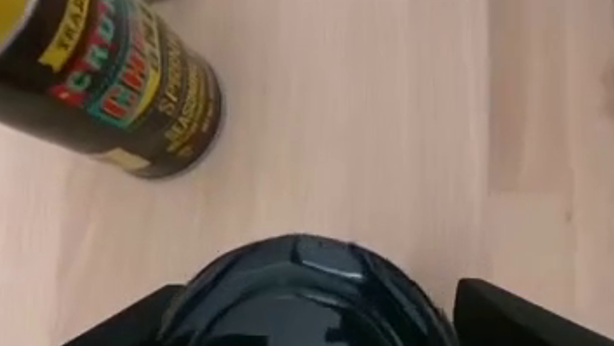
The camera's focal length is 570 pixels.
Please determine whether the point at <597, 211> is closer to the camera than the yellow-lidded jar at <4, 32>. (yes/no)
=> No
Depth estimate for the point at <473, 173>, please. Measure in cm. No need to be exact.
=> 17 cm
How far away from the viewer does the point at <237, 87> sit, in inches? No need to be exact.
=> 8 in
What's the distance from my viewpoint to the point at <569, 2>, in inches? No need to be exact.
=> 13 in
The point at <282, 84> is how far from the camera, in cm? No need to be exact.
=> 19 cm
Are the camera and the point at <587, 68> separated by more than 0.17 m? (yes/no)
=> Yes
